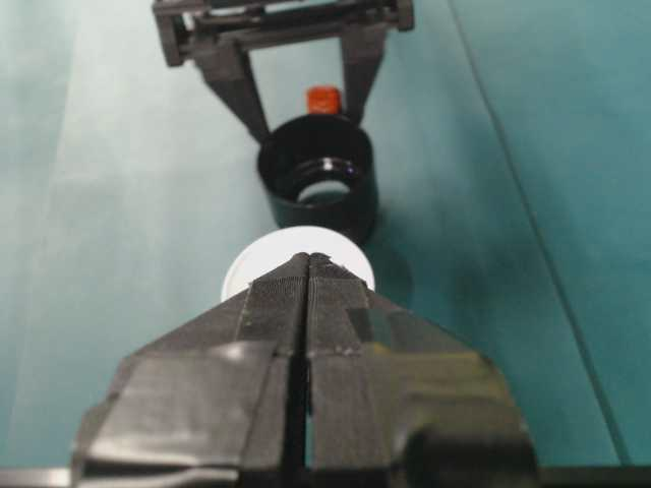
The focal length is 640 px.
1. Next: pixel (133, 105) or pixel (355, 42), which is closer to the camera?
pixel (355, 42)
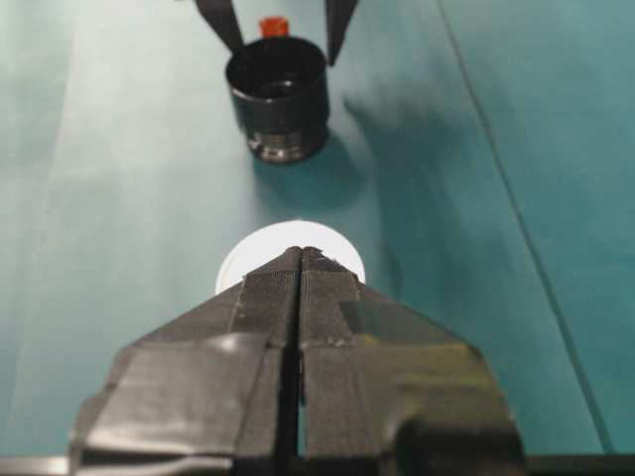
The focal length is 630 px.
2. Next: pixel (477, 103) or pixel (6, 412), which is closer to the camera?
pixel (6, 412)
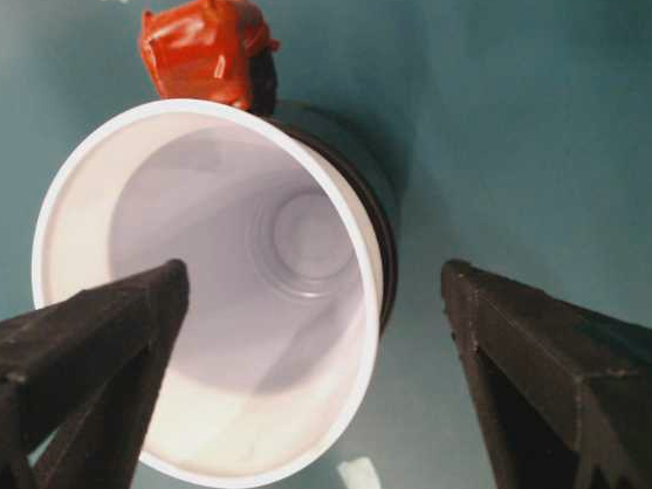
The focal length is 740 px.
3. Next: pixel (207, 297) or pixel (393, 450), which is closer to the camera?
pixel (207, 297)
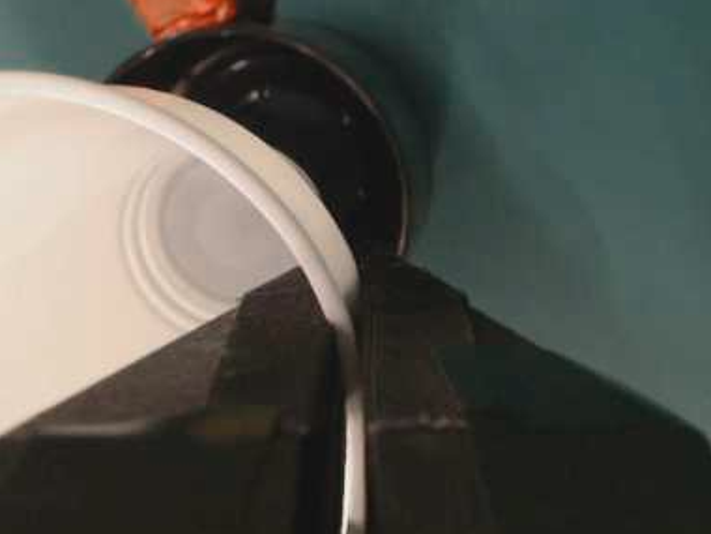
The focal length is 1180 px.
4. Next: pixel (352, 72) or pixel (412, 124), which is closer to the camera?
pixel (352, 72)
